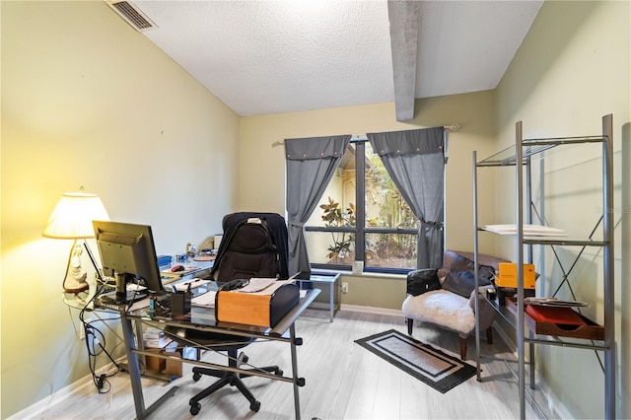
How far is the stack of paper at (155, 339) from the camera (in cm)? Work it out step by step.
Opposite edges: (143, 340), (171, 340)
True size ~ 23.2 cm
Size in the image = 171 - 143 = 28 px
Focal length ~ 270 px
Distance = focal length * true size / size in the image = 270 * 23.2 / 28 = 223.7 cm
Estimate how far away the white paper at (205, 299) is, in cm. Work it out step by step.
Opposite edges: (191, 299), (215, 299)
True size ~ 13.4 cm
Size in the image = 215 - 191 = 24 px
Distance = focal length * true size / size in the image = 270 * 13.4 / 24 = 150.8 cm
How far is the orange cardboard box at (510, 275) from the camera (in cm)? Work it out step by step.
Opposite edges: (494, 276), (536, 279)
True size ~ 26.2 cm
Size in the image = sqrt((536 - 494)**2 + (279 - 276)**2) = 42 px
Distance = focal length * true size / size in the image = 270 * 26.2 / 42 = 168.4 cm
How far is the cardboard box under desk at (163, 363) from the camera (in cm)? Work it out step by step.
Opposite edges: (146, 362), (182, 363)
True size ~ 28.1 cm
Size in the image = sqrt((182 - 146)**2 + (363 - 362)**2) = 36 px
Distance = focal length * true size / size in the image = 270 * 28.1 / 36 = 210.8 cm
